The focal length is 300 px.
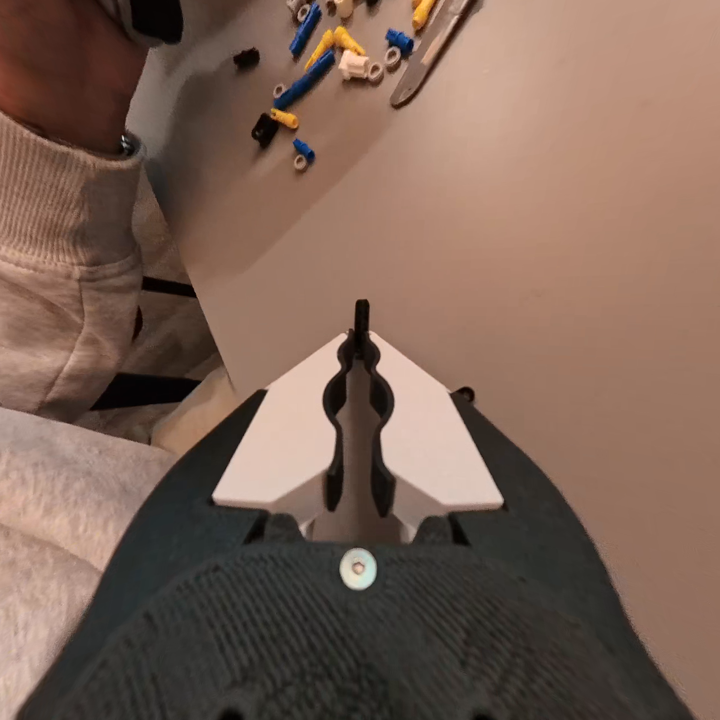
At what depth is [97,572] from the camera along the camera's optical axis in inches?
6.20

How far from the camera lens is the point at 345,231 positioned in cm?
16.2

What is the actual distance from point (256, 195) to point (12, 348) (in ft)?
0.647

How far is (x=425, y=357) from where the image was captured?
14.7 cm

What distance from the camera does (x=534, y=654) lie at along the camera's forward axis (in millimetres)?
41

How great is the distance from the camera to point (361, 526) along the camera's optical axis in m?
0.165

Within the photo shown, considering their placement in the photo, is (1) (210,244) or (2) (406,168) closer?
(2) (406,168)

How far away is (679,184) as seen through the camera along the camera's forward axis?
0.353 ft

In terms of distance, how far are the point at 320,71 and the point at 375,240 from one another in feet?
0.315

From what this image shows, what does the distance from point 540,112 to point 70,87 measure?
223 millimetres

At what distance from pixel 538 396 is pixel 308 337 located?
11.9cm

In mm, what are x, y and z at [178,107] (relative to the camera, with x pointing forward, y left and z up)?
(209, 126, 175)

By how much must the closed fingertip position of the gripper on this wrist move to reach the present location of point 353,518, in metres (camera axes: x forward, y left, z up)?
(0.014, 0.003, -0.102)

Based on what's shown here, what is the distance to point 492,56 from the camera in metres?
0.130

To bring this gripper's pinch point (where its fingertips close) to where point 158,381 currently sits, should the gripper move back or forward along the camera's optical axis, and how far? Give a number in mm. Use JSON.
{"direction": "forward", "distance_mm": 271}

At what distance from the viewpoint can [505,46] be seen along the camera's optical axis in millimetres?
127

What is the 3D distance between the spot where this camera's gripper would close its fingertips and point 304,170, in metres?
0.099

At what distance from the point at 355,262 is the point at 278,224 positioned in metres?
0.057

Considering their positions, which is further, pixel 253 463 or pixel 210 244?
pixel 210 244

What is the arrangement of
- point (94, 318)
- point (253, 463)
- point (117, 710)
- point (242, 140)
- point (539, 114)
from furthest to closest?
1. point (94, 318)
2. point (242, 140)
3. point (539, 114)
4. point (253, 463)
5. point (117, 710)

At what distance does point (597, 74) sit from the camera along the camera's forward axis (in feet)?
0.379

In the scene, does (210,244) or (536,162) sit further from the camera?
(210,244)

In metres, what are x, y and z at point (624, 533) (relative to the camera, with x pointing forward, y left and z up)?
(0.118, -0.103, -0.067)

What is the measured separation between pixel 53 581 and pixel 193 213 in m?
0.221

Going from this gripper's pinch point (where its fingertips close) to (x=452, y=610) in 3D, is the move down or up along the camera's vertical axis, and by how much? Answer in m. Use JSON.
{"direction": "down", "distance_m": 0.052}

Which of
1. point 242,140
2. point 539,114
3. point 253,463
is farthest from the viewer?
point 242,140

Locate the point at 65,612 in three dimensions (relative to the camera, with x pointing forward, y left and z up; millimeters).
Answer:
(145, 142, -121)
